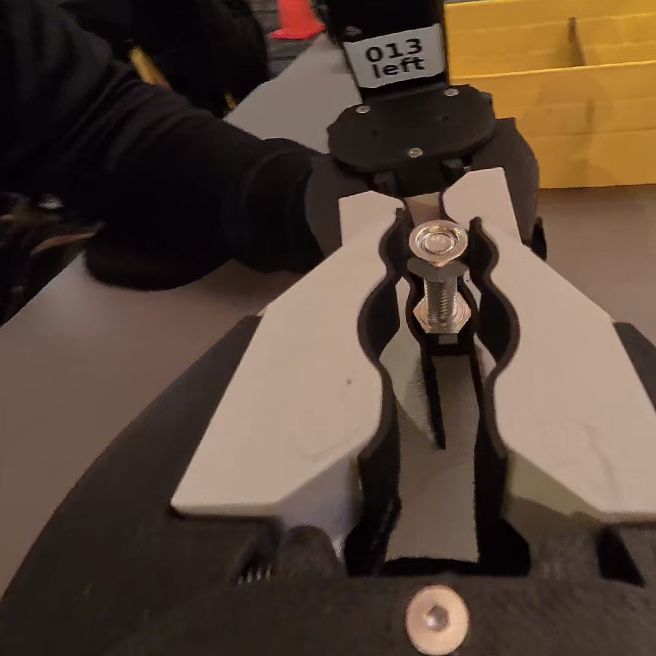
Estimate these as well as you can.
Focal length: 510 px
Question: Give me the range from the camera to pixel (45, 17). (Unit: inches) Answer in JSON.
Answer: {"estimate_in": 15}

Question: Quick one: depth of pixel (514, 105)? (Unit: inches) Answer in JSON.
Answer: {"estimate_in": 13}

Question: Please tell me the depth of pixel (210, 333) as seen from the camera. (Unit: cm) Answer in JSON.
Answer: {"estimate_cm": 36}

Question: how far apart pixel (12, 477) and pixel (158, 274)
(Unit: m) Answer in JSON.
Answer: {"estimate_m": 0.15}

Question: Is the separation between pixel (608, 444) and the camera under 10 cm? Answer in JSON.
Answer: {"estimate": true}

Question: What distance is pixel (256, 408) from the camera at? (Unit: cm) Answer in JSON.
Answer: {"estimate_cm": 8}

